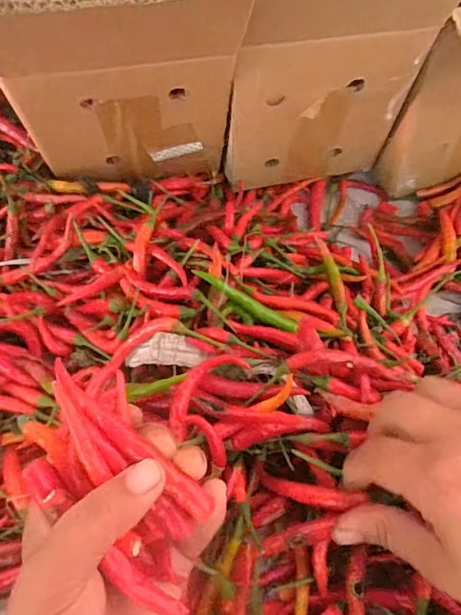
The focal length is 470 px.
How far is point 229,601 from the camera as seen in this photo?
259 millimetres

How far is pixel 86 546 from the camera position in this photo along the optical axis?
178 millimetres

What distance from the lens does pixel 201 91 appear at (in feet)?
1.10

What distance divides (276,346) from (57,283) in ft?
0.61

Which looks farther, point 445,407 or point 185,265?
point 185,265

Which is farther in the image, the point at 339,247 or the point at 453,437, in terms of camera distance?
the point at 339,247

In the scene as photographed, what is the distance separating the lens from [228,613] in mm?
256

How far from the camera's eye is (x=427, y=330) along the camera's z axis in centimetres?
34.5

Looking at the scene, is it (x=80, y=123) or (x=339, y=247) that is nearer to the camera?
(x=80, y=123)

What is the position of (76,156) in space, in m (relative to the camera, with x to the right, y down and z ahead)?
(-0.125, -0.123, 0.388)

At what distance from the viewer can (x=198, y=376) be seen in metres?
0.29

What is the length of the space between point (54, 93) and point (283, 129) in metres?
0.17

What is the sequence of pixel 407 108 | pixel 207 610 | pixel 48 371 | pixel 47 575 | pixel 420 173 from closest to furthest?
pixel 47 575 < pixel 207 610 < pixel 48 371 < pixel 407 108 < pixel 420 173

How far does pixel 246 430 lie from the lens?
10.83 inches

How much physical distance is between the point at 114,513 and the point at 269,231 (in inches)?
11.39

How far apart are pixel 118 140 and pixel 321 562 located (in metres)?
0.33

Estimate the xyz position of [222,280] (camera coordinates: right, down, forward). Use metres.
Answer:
(-0.005, -0.018, 0.311)

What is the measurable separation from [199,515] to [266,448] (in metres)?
0.10

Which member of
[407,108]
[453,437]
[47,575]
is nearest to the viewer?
[47,575]

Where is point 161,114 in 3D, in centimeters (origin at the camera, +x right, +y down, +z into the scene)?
(-5.1, -14.4, 35.0)

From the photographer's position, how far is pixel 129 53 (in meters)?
0.27

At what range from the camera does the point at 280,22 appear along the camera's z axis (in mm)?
282

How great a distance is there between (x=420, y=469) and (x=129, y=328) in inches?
8.05
